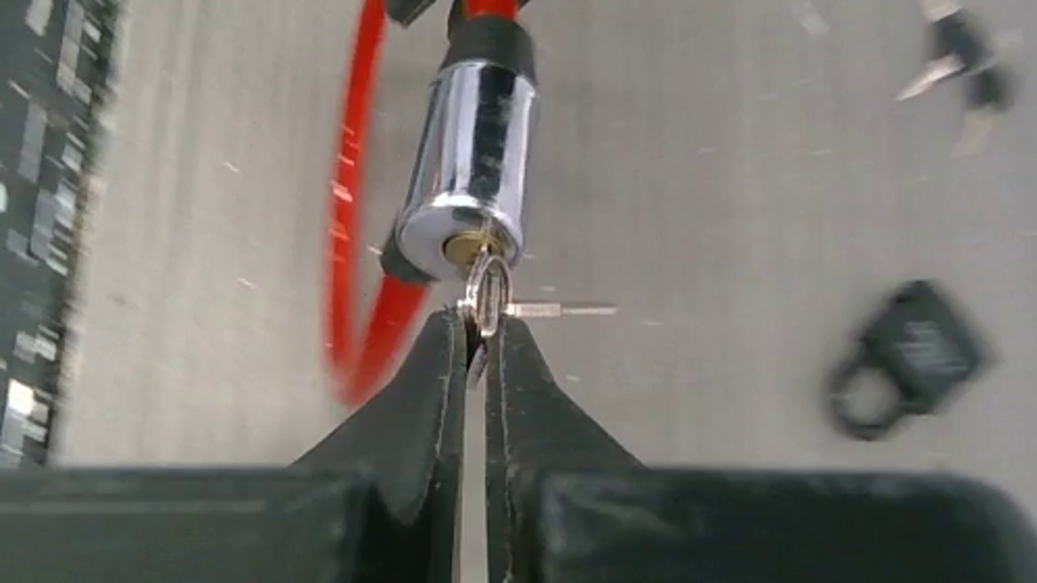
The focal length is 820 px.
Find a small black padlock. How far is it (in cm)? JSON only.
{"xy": [919, 340], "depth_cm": 41.9}
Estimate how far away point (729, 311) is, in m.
0.426
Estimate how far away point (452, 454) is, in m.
0.087
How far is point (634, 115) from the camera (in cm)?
44.0
